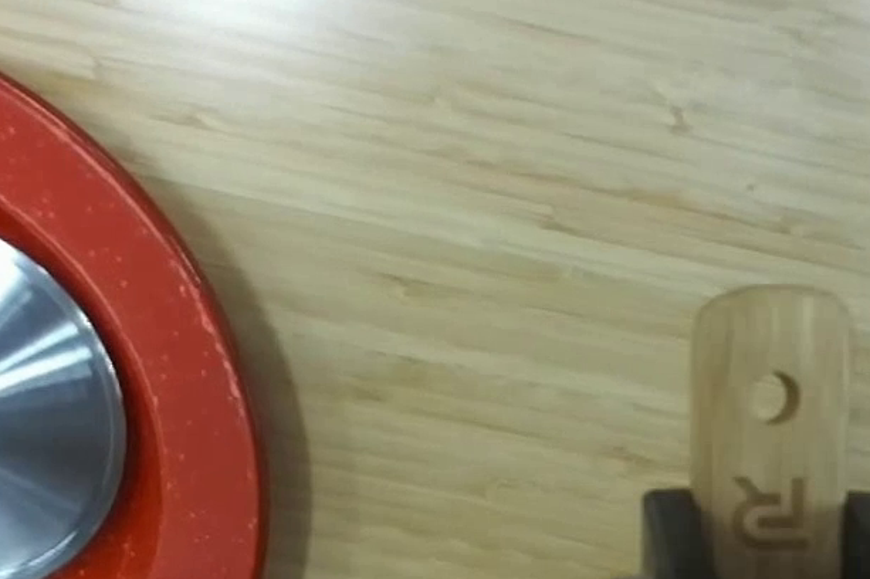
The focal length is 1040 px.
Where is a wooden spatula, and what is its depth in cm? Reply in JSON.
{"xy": [774, 329], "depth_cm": 15.5}
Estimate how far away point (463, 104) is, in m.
0.299
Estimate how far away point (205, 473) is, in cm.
30.8
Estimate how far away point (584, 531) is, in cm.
33.5
